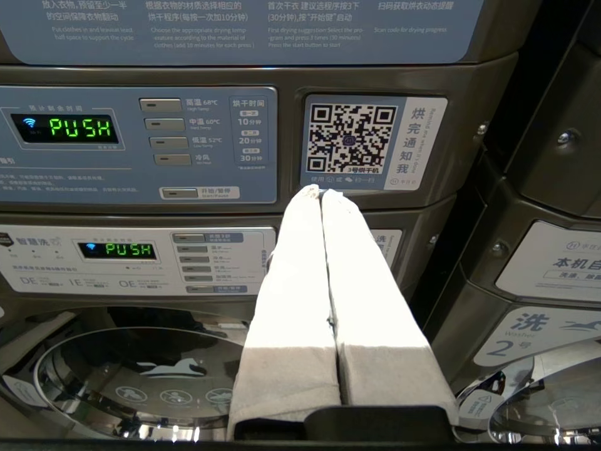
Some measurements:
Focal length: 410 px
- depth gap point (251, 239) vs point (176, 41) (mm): 133
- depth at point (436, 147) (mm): 323
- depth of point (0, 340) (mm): 559
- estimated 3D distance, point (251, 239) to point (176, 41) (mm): 184
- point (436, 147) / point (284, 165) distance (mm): 118
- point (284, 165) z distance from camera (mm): 321
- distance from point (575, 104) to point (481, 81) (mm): 89
